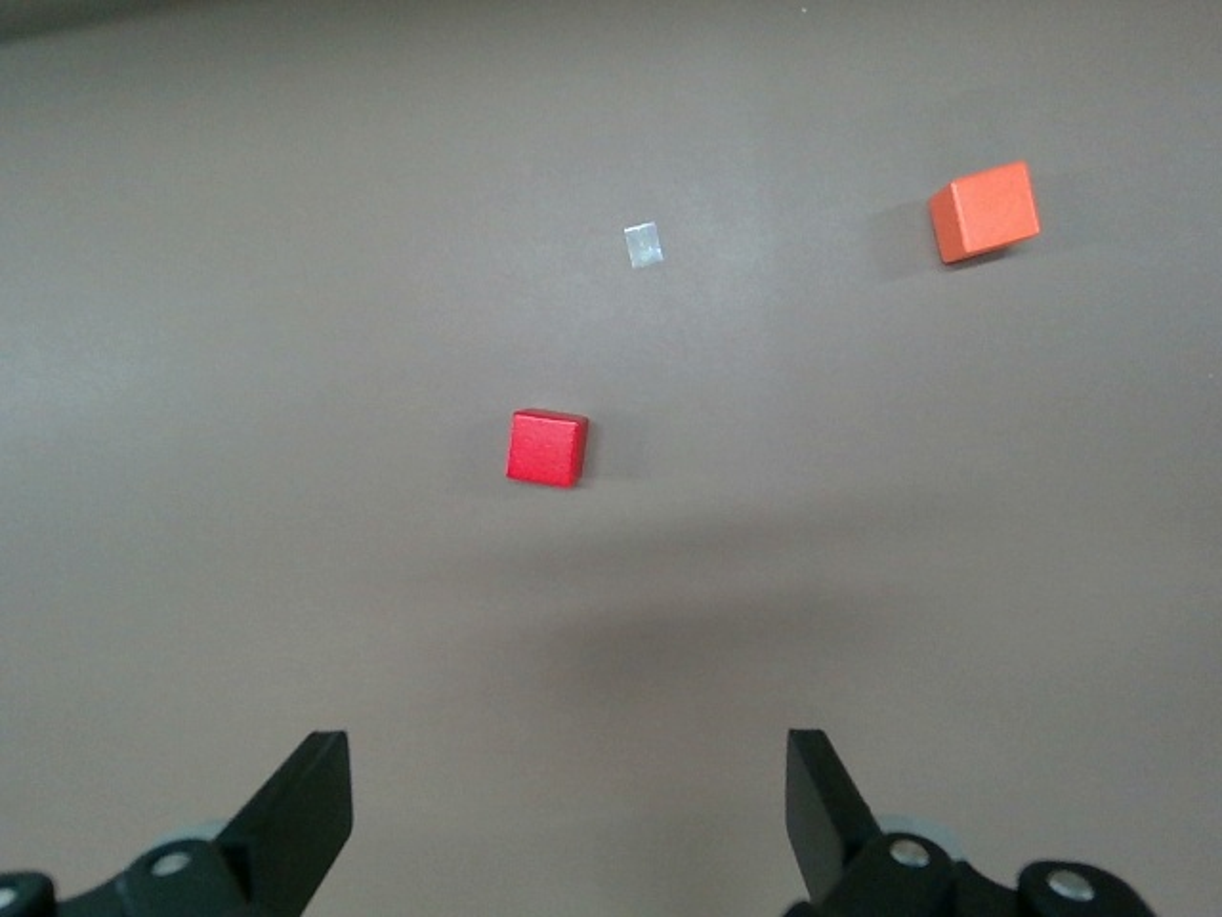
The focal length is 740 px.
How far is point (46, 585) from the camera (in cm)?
63.4
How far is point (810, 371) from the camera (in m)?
0.553
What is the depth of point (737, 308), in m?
0.553
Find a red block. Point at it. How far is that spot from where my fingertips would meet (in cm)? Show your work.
Where the fingertips would meet: at (570, 746), depth ~ 16.4 cm
Red block: at (545, 438), depth ~ 53.4 cm
Ahead = object depth - fingertip depth = 53.4 - 16.4 = 37.0 cm
Right of the fingertips ~ -4.1 cm
Down from the fingertips ~ -8.3 cm
Total distance = sqrt(ahead**2 + right**2 + down**2) = sqrt(37.0**2 + (-4.1)**2 + (-8.3)**2) = 38.1 cm
